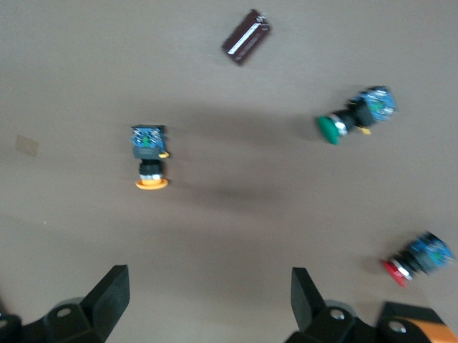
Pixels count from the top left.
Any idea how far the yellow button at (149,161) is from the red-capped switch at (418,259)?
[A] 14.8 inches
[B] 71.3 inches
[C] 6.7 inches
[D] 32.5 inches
[A]
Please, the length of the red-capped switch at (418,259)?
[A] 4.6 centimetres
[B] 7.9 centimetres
[B]
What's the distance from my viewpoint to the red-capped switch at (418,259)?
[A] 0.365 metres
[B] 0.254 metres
[A]
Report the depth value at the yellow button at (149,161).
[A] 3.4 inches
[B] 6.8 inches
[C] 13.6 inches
[C]
